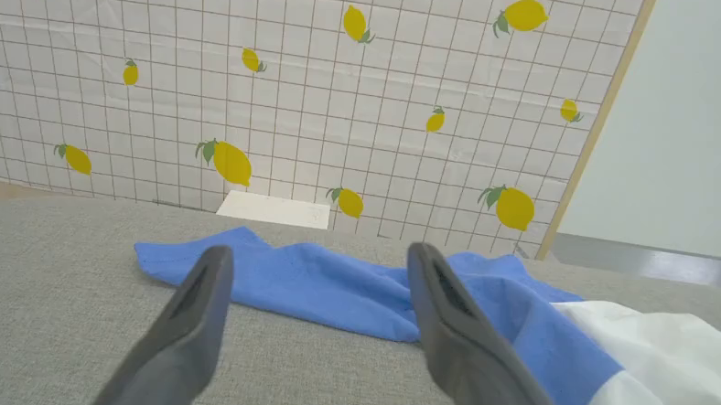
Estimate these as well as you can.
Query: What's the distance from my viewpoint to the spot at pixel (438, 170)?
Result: 0.937 meters.
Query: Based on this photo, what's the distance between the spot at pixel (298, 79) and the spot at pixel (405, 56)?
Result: roughly 0.199 meters
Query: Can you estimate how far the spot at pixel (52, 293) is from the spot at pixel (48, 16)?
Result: Around 0.752 meters, point to point.
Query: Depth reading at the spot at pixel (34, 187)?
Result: About 0.928 meters from the camera.
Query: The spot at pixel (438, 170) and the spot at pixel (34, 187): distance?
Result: The distance is about 0.887 meters.
